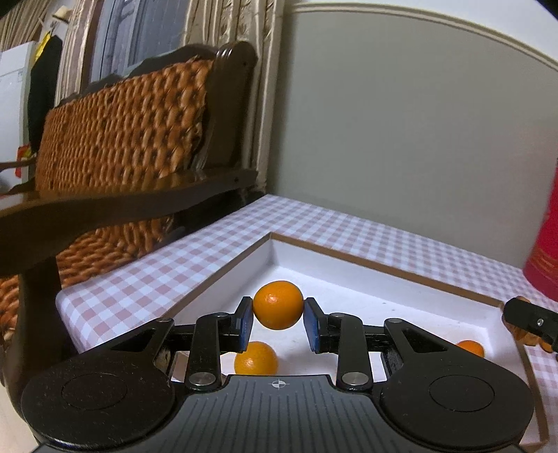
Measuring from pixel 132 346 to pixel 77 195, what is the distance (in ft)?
0.915

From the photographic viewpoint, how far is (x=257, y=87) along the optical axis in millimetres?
570

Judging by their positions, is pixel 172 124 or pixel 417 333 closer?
pixel 417 333

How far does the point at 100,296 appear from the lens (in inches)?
9.34

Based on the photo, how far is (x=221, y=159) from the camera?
57.2cm

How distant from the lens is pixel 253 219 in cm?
49.7

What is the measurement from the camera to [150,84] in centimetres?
56.2

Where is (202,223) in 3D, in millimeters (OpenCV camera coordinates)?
(-163, -35, 545)

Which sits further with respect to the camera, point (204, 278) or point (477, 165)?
point (477, 165)

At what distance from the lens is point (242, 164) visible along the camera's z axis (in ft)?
2.121

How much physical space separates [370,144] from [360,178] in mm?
86

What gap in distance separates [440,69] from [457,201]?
31.0 cm

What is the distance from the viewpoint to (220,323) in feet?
0.341

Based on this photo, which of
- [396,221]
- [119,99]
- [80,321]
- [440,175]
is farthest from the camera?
[119,99]

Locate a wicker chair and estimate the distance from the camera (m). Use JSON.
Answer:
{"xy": [122, 132], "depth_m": 0.617}

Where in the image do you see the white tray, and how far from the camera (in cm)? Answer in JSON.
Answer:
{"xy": [348, 275], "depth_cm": 30.4}

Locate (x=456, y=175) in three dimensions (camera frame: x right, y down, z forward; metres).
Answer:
(0.400, -0.145, 0.472)

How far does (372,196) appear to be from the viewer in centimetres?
58.4

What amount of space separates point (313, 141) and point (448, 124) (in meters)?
0.333
